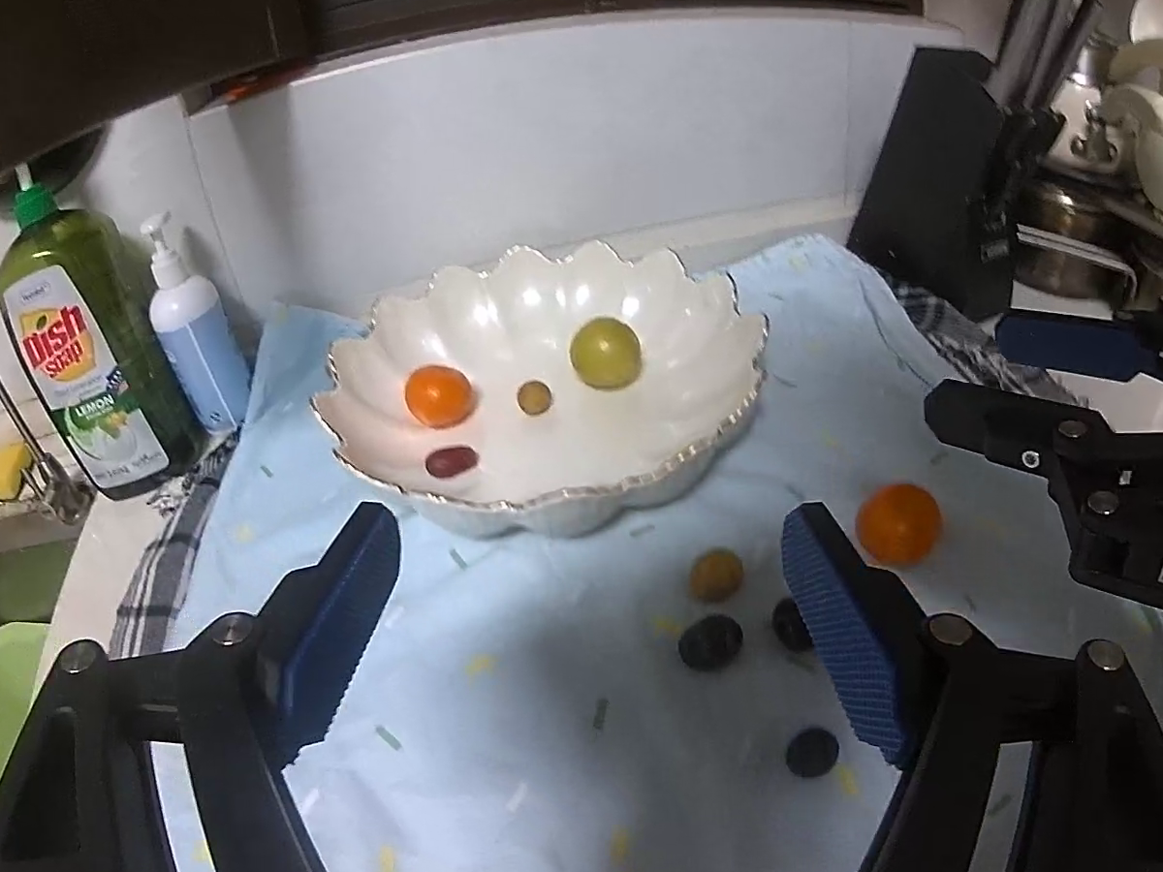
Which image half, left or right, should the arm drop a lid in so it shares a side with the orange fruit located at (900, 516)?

right

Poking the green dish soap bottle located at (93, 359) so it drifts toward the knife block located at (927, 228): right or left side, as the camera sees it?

left

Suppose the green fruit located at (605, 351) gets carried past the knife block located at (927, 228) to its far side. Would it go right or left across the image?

right

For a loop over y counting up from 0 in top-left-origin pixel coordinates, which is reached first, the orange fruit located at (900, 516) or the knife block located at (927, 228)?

the knife block

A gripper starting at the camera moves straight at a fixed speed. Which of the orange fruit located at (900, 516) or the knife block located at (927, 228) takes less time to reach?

the orange fruit

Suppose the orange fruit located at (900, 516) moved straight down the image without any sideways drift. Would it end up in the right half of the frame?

yes

